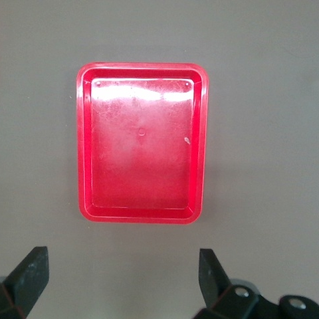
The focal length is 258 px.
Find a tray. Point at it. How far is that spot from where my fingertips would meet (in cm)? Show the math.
Where the fingertips would meet: pixel (126, 254), depth: about 16.4 cm
Tray: pixel (139, 142), depth: about 56.3 cm
Forward = object depth - fingertip depth = 56.3 - 16.4 = 39.9 cm
Right of the fingertips: about 0.3 cm
Down from the fingertips: about -9.8 cm
Distance = sqrt(forward^2 + right^2 + down^2) = sqrt(39.9^2 + 0.3^2 + (-9.8)^2) = 41.1 cm
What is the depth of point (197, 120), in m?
0.542
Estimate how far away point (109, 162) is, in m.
0.571
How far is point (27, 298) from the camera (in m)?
0.122
